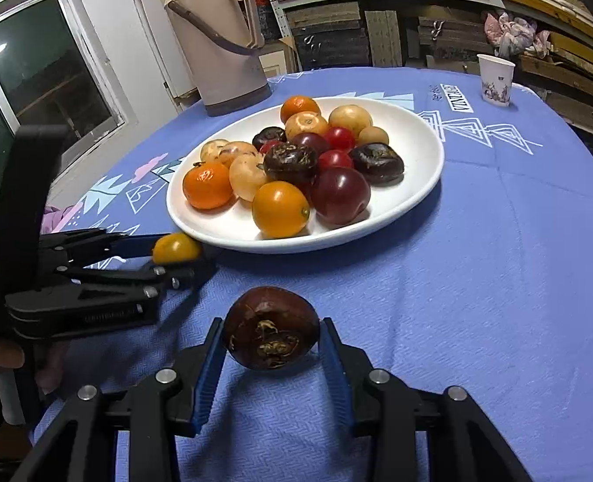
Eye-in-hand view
(1) How far from the dark brown fruit at column 271, row 327 is the beige thermos jug at column 219, row 40?
Solution: 20 inches.
(2) So how far is the small yellow-orange fruit at column 176, row 247 from the spot at pixel column 312, row 410?
Solution: 5 inches.
(3) Measure the spot at pixel column 311, row 164 to the spot at pixel column 284, row 70, straight line.
Solution: 53 inches.
(4) Find the distance between the small yellow-orange fruit at column 176, row 247 and the camera.
Solution: 7 inches.
(5) Would you say the beige thermos jug at column 219, row 40 or the dark brown fruit at column 271, row 327 is farther from the camera?
Solution: The beige thermos jug.
(6) Now determine: the spot at pixel column 284, row 70 or the spot at pixel column 312, row 410, which is farther from the camera?
Solution: The spot at pixel column 284, row 70.
